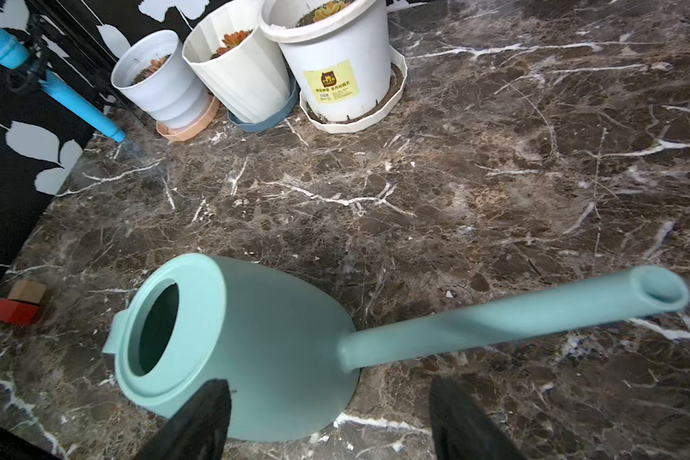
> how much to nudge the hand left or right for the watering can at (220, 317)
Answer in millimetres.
Left 56 millimetres
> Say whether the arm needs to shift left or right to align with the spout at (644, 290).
Right
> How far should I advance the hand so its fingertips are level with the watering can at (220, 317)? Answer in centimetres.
5.1 centimetres
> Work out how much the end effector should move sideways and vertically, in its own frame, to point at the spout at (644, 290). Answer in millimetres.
Right 101 millimetres, up 30 millimetres
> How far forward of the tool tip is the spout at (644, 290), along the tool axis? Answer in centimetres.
1.1 centimetres
